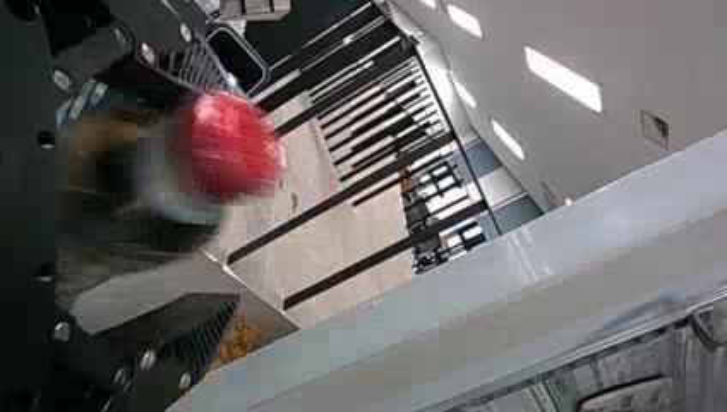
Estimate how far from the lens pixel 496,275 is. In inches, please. The depth is 8.1in.
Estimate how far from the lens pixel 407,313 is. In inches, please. The depth is 8.5in.
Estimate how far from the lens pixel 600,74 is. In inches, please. The depth is 110.8in.
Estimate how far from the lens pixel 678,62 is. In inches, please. The depth is 87.4in.
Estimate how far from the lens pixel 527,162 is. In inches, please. The depth is 179.0in.
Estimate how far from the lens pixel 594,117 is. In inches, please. The depth is 123.9in.
